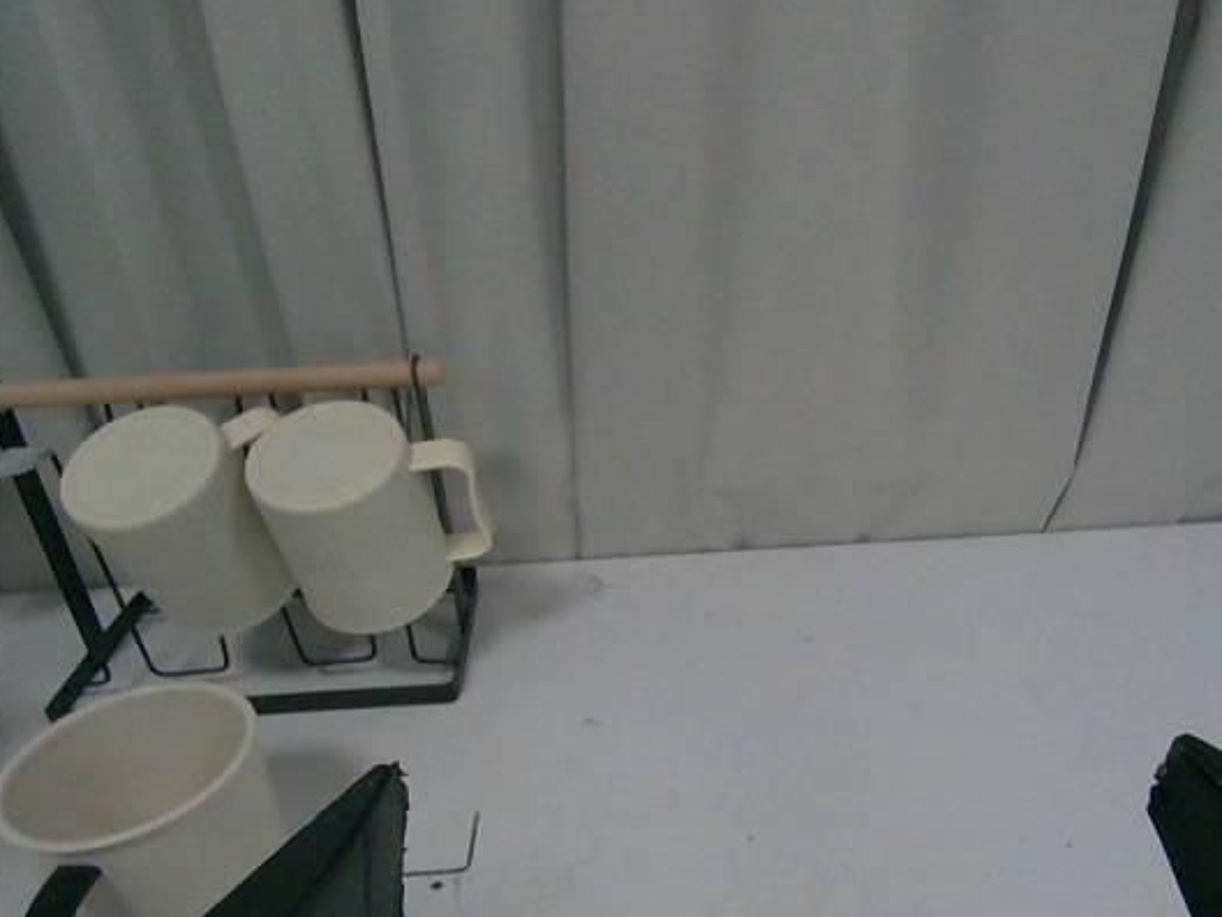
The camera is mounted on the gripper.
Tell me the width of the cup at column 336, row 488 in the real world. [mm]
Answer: Around 99 millimeters.
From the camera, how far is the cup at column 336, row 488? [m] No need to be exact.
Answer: Around 0.42 meters.
